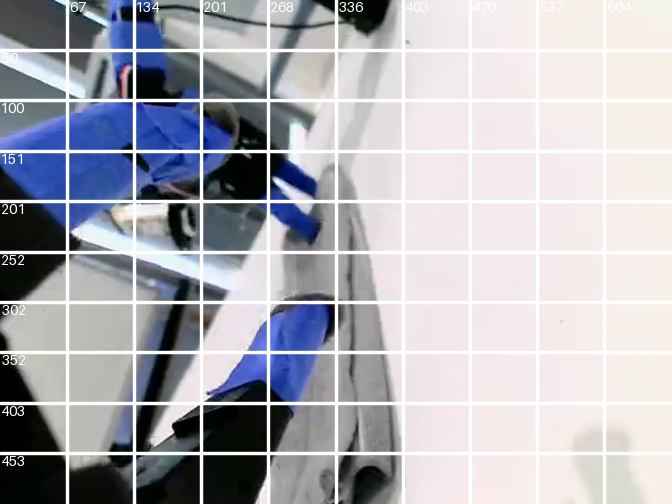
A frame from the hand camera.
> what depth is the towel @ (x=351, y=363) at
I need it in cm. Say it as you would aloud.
thirty-three centimetres
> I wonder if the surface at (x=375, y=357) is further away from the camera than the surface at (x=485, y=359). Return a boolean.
true
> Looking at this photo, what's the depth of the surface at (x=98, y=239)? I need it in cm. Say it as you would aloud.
one hundred sixty centimetres
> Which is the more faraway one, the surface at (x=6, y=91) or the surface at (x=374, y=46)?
the surface at (x=6, y=91)
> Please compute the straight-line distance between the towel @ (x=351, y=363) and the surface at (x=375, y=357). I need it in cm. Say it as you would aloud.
three centimetres
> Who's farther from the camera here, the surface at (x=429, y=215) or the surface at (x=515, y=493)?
the surface at (x=429, y=215)
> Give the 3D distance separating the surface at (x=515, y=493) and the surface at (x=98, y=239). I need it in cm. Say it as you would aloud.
one hundred sixty centimetres
